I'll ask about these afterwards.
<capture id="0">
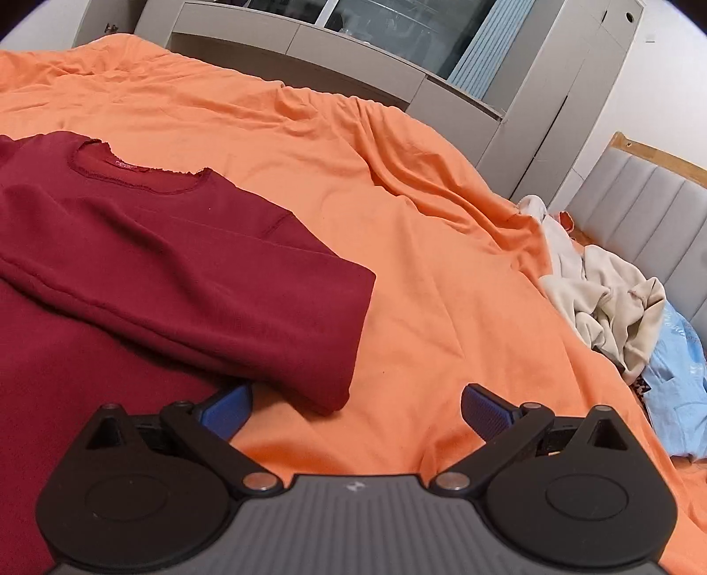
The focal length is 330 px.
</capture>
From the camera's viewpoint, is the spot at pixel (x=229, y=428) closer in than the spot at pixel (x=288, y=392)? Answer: yes
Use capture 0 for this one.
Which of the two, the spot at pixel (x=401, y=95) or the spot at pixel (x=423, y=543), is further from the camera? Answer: the spot at pixel (x=401, y=95)
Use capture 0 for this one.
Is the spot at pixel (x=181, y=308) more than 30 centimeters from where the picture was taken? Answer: no
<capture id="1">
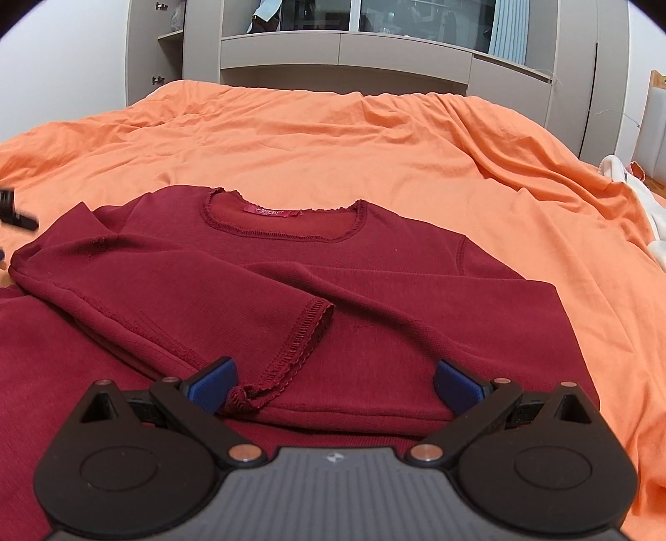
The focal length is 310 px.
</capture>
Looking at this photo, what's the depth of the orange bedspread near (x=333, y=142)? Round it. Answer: 59 centimeters
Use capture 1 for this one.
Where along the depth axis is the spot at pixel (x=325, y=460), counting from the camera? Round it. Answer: 5 centimeters
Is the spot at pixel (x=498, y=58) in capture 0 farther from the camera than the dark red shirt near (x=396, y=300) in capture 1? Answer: yes
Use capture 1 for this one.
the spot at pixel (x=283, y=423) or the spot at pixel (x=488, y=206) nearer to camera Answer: the spot at pixel (x=283, y=423)
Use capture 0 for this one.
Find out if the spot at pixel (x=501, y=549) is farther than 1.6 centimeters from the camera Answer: yes
